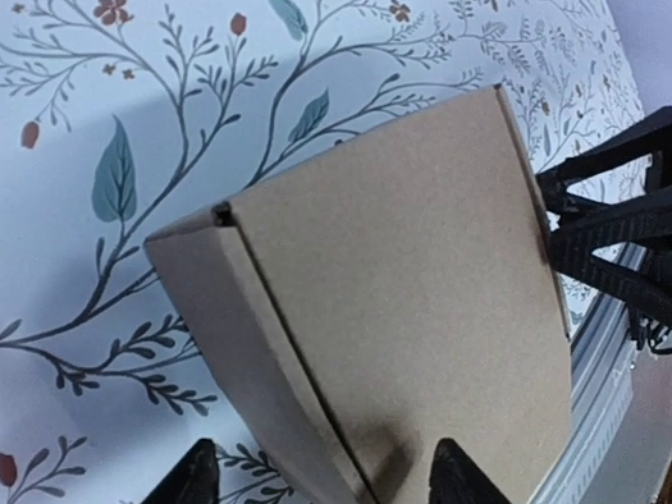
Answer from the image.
point (307, 42) depth (from camera) ... 16.0 cm
Distance (point (337, 132), point (307, 42)) ... 3.9 cm
point (525, 380)-point (297, 219) closer to camera ... point (297, 219)
distance from camera to point (410, 5) ... 19.6 cm
point (251, 311) z-depth ... 8.3 cm
point (337, 132) distance from viewpoint ... 16.6 cm
point (612, 427) distance to camera ... 34.8 cm
